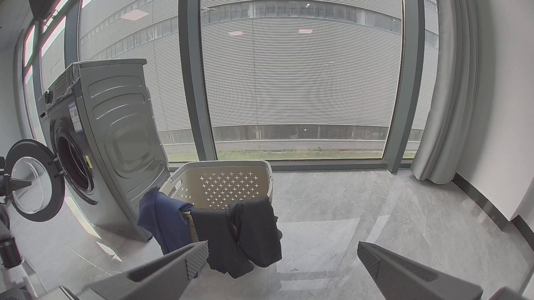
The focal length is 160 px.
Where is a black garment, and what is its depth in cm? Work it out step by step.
Position in the image: (241, 235)
Edges: (238, 238), (277, 228)
Apparent span = sqrt((277 - 238)**2 + (238 - 228)**2) = 40 px
Physical span ~ 11.4 cm
Depth = focal length * physical span / apparent span = 160 * 11.4 / 40 = 45.6 cm
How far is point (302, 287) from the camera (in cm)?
50.3
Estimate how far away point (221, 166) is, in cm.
64.3
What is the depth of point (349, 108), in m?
1.10
